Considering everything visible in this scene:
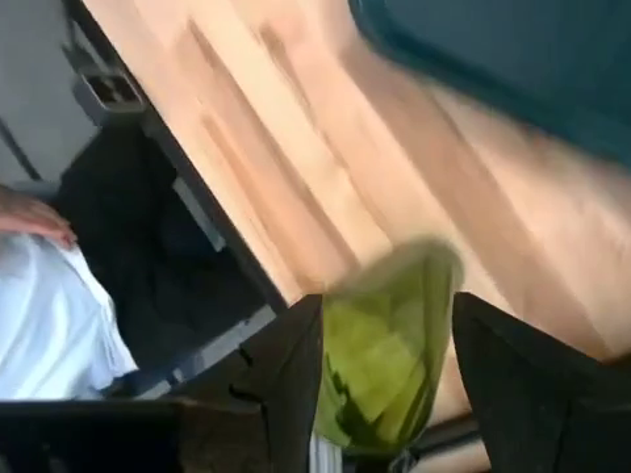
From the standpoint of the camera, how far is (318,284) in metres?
0.405

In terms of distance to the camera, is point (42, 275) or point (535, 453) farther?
point (42, 275)

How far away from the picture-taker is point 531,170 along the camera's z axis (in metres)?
0.286

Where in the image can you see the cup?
(384, 343)

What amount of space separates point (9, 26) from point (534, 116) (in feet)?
8.052

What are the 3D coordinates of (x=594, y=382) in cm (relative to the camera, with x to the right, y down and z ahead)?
(4.2, 2.2, 6.0)

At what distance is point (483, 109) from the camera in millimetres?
292

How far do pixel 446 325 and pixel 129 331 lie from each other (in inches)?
26.92

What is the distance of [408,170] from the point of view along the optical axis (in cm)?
33.1

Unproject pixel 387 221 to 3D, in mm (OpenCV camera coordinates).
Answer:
(60, -12, 352)

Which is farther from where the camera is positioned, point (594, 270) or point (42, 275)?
point (42, 275)

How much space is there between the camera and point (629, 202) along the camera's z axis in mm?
261

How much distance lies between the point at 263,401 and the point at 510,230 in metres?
0.289

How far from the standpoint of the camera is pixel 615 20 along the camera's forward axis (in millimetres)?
240

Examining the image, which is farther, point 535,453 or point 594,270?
point 594,270

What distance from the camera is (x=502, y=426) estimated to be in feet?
0.252

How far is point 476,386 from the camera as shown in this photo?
0.293ft

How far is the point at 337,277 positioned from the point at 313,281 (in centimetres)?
2.7
